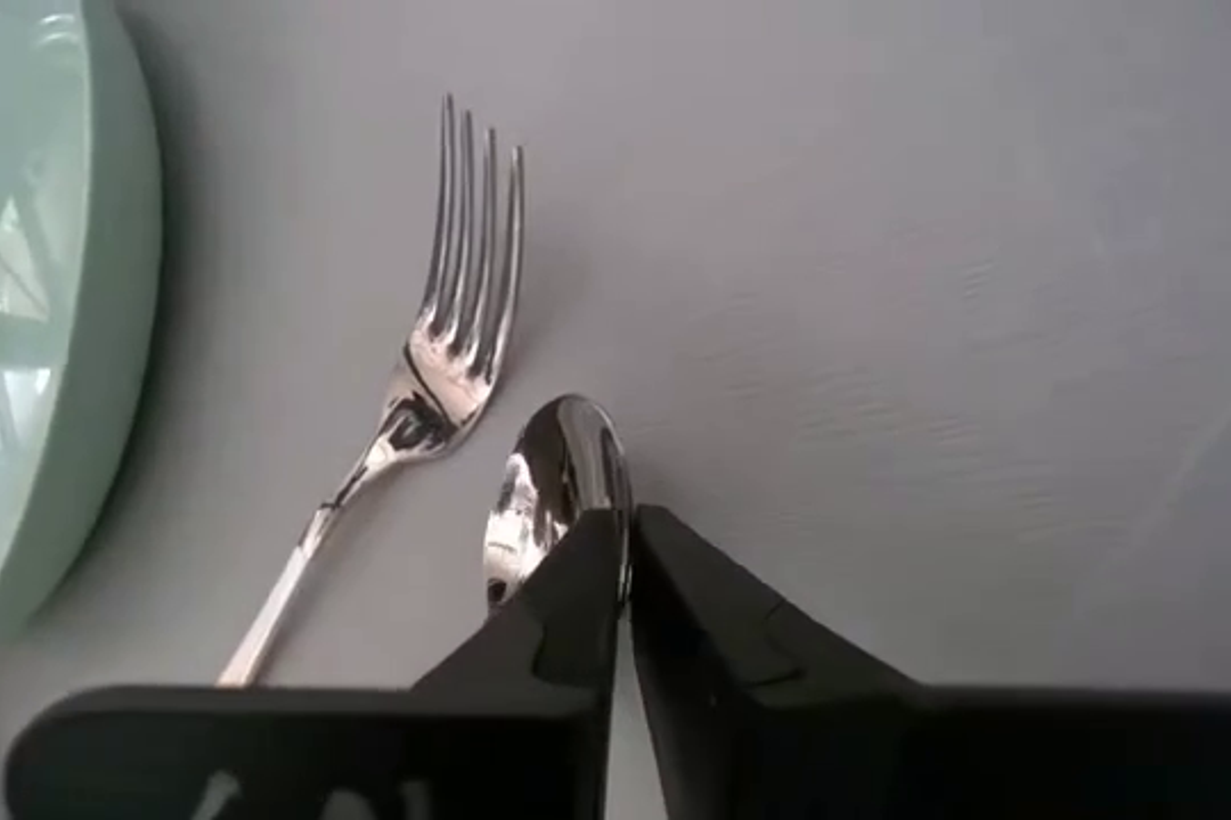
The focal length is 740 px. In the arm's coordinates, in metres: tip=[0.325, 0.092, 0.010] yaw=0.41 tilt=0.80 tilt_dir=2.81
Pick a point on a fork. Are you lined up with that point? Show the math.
Fork: pixel (454, 351)
Spot straight below the gripper: (670, 540)
Gap right in the picture ≈ -0.042 m
Gap up in the picture ≈ 0.036 m
Picture right, in the arm's axes = (cos(yaw), sin(yaw)) = (cos(0.41), sin(0.41)) = (0.917, 0.399)
Picture up, in the arm's axes = (-sin(yaw), cos(yaw)) = (-0.399, 0.917)
Move = gap right · picture right + gap up · picture up = -0.042 · (0.917, 0.399) + 0.036 · (-0.399, 0.917) = (-0.053, 0.016) m
New position = tip + move = (0.325, 0.092) + (-0.053, 0.016) = (0.272, 0.108) m
Length of the move = √((-0.053)² + 0.016²) = 0.055 m
Lined up (within 0.02 m)? 0.055 ≥ 0.02, so no
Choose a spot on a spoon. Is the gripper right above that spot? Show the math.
Spoon: pixel (566, 479)
Spot straight below the gripper: (670, 540)
Gap right in the picture ≈ -0.014 m
Gap up in the picture ≈ 0.010 m
Picture right, in the arm's axes = (cos(yaw), sin(yaw)) = (cos(0.41), sin(0.41)) = (0.917, 0.399)
Picture up, in the arm's axes = (-sin(yaw), cos(yaw)) = (-0.399, 0.917)
Move = gap right · picture right + gap up · picture up = -0.014 · (0.917, 0.399) + 0.010 · (-0.399, 0.917) = (-0.017, 0.004) m
New position = tip + move = (0.325, 0.092) + (-0.017, 0.004) = (0.308, 0.096) m
Length of the move = √((-0.017)² + 0.004²) = 0.017 m
Lined up (within 0.02 m)? 0.017 < 0.02, so yes
